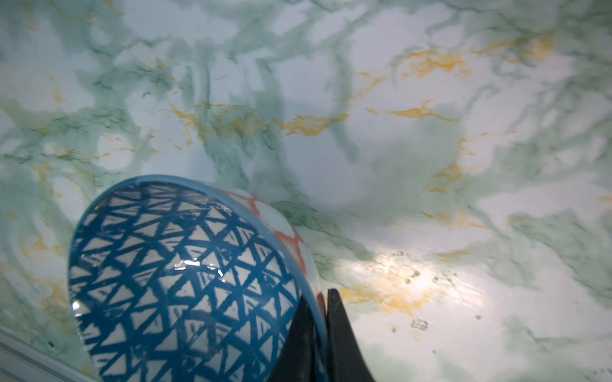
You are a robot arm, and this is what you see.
Say which is more distant from the camera: pixel [368, 85] or pixel [86, 141]. Answer in a sentence. -> Pixel [86, 141] is the farther one.
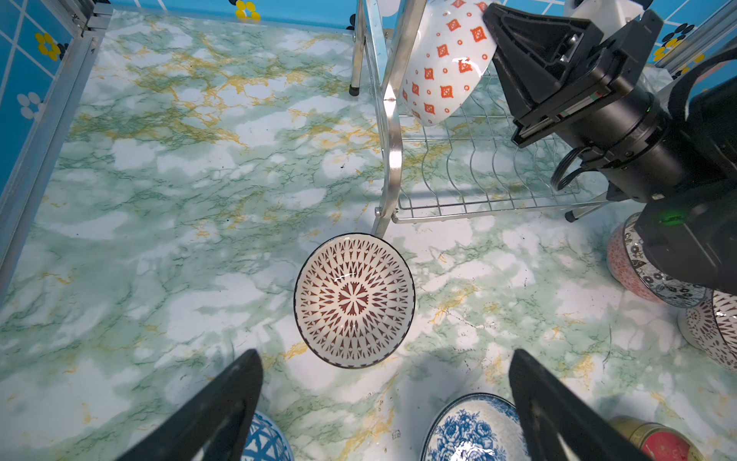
Say which is more distant from the camera: pixel [174, 356] or pixel [480, 216]. Answer in a sentence. -> Pixel [480, 216] is the farther one.
